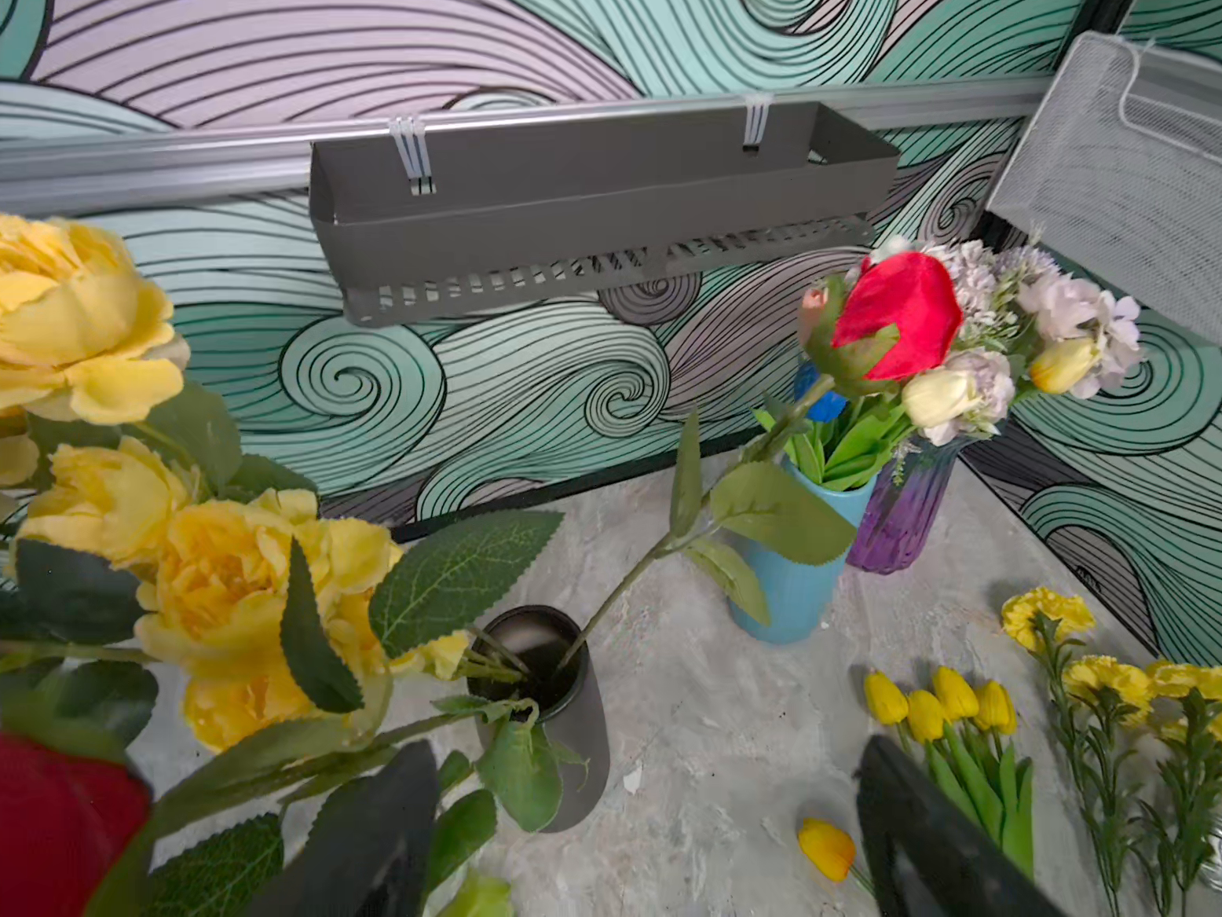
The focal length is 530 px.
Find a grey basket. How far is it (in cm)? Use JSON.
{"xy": [532, 211], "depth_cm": 30.8}
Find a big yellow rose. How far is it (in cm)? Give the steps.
Pixel: (40, 325)
Endpoints: (34, 413), (50, 221)
Size in the image = sqrt((50 - 34)^2 + (413 - 221)^2) = 193 px
Real size: about 4.9 cm
Distance from the camera = focal length * real size / size in the image = 530 * 4.9 / 193 = 13.5 cm
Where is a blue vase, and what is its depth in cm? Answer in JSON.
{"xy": [799, 588], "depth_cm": 48.3}
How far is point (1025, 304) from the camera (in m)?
0.433
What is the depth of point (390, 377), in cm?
53.0
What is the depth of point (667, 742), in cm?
48.7
